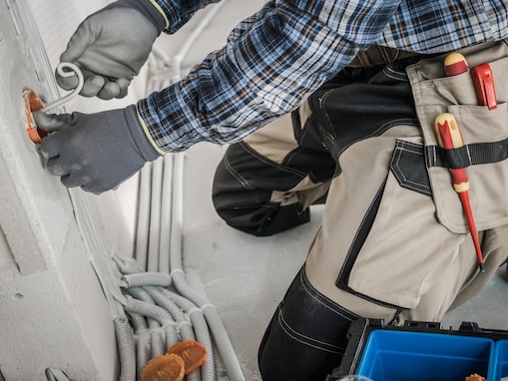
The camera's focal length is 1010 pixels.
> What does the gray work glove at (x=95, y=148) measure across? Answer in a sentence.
The gray work glove at (x=95, y=148) is approximately 0.11 m in width.
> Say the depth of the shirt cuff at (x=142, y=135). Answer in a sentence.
The z-distance from the camera to the shirt cuff at (x=142, y=135) is 1.36 m.
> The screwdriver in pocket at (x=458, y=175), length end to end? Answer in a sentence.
Lengthwise, the screwdriver in pocket at (x=458, y=175) comes in at around 0.23 m.
